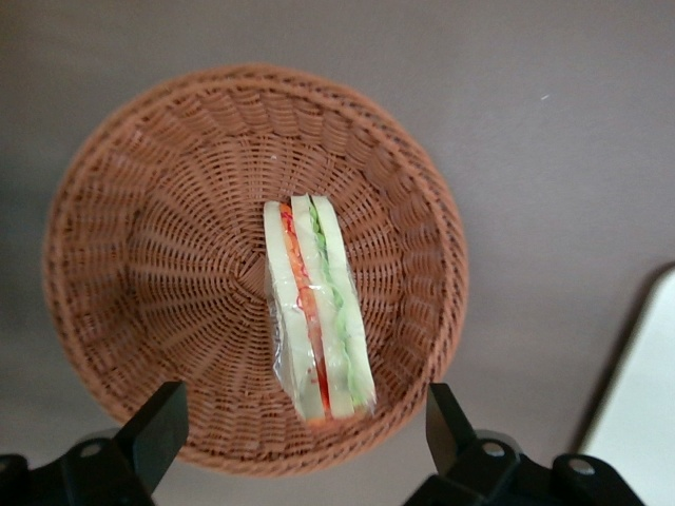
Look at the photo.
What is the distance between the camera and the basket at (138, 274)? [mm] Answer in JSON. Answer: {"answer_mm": 322}
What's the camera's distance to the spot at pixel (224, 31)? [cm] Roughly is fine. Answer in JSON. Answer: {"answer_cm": 30}
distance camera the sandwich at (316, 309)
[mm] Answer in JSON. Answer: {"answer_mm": 242}
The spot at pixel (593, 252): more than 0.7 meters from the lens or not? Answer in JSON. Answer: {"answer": false}
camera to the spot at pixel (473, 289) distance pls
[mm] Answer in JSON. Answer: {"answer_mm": 337}
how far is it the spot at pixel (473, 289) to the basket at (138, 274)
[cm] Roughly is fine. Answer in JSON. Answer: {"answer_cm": 27}
